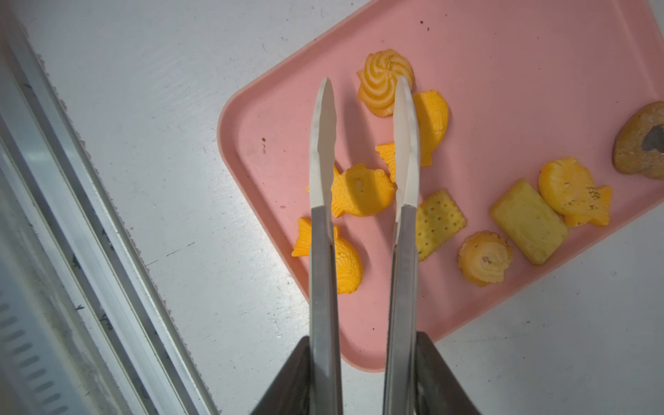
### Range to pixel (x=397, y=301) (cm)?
7.7 cm

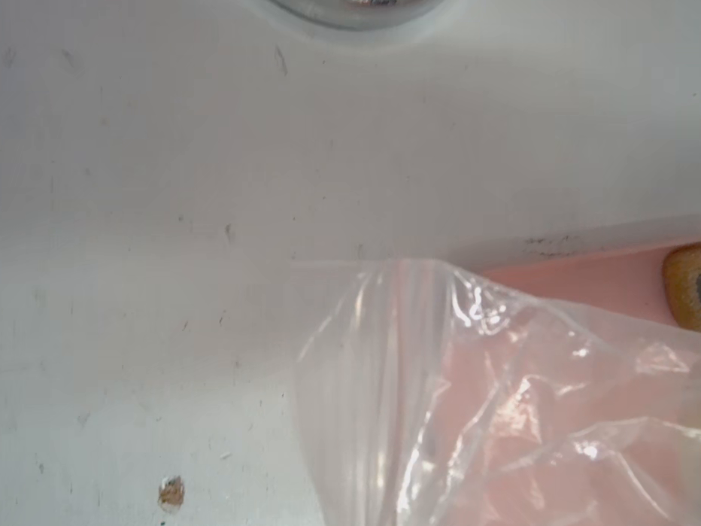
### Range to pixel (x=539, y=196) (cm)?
27.0 cm

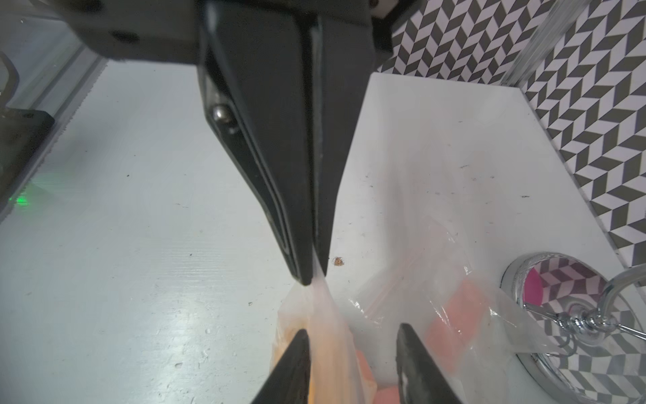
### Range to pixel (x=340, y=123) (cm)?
8.0 cm

